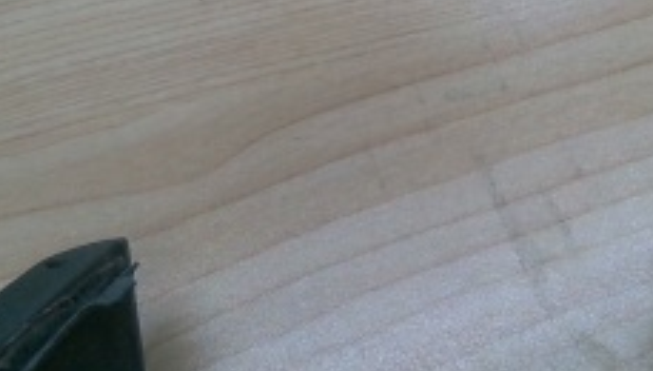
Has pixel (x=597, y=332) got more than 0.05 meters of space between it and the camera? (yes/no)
yes
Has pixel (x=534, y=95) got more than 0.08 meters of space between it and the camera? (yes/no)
yes
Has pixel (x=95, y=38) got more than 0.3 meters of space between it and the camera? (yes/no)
no
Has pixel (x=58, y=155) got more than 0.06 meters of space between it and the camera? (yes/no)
yes
